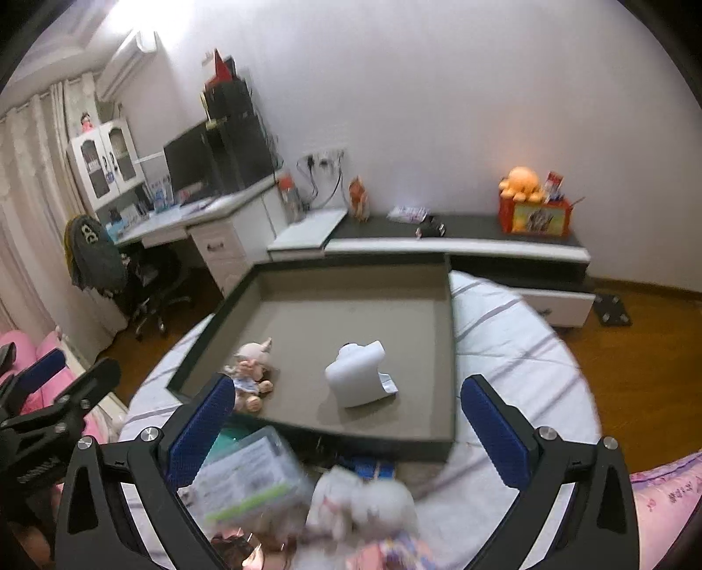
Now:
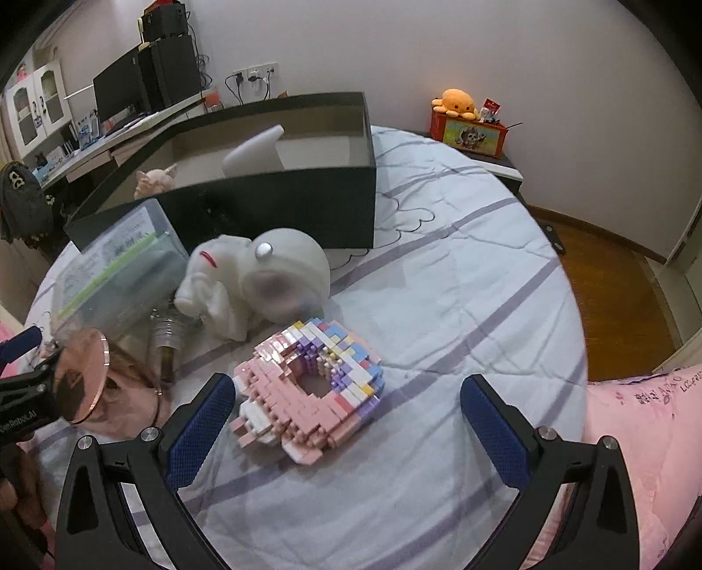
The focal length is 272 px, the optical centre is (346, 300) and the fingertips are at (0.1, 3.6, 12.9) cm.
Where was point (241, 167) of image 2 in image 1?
[344, 390]
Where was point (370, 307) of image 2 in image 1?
[438, 517]
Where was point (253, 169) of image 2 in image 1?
[354, 391]
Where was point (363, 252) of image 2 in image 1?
[439, 467]
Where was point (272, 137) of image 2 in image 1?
[373, 358]
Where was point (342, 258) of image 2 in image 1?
[422, 473]
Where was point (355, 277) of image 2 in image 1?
[432, 494]
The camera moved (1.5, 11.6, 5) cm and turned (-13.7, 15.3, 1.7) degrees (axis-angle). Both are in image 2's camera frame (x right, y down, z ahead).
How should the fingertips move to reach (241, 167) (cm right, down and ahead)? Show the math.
Same point in image 1: (344, 390)
Lens distortion: too large to triangulate
Depth ≈ 16.6 cm
Right of the camera ≈ -7.4 cm
Down from the camera ≈ -9.5 cm
From the fingertips = (right, down, depth) − fingertips = (-7.4, -9.5, 16.6) − (0.1, 3.6, 12.9) = (-7.5, -13.1, 3.7) cm
Between the fingers? no
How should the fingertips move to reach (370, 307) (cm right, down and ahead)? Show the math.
Same point in image 1: (438, 517)
Lens distortion: too large to triangulate
Depth ≈ 14.0 cm
Right of the camera = (x − centre x) × depth ÷ focal length = (370 − 346) × 14.0 ÷ 272 = 1.2 cm
Down from the camera = (y − centre y) × depth ÷ focal length = (307 − 300) × 14.0 ÷ 272 = 0.4 cm
From the fingertips = (right, down, depth) − fingertips = (1.2, 0.4, 14.0) − (0.1, 3.6, 12.9) = (1.1, -3.2, 1.1) cm
Between the fingers? no
